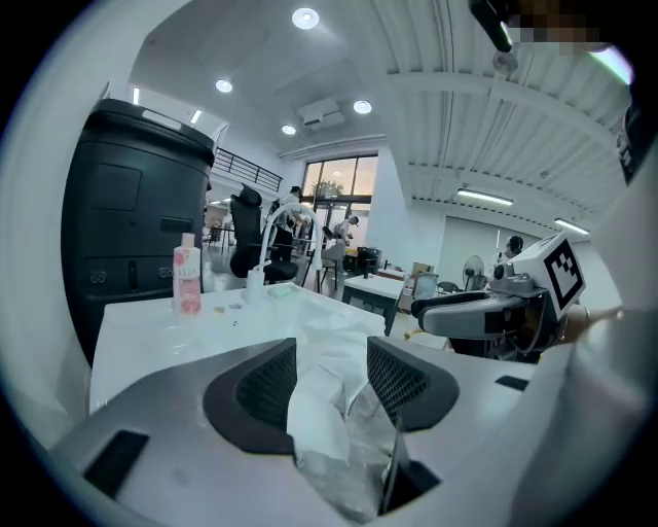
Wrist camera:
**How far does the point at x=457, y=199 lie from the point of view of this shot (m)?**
3.35 m

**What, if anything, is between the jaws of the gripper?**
A crumpled, thin white and translucent material is between the jaws of the gripper.

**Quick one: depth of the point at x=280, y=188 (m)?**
6.59 m

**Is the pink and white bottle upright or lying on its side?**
The pink and white bottle is standing upright.

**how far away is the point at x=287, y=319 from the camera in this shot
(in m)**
0.50 m

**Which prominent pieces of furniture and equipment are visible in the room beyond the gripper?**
A white table, an office chair, a large black case, a curved white lamp-like stand and a fan.

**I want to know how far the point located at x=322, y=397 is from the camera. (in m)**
0.19 m

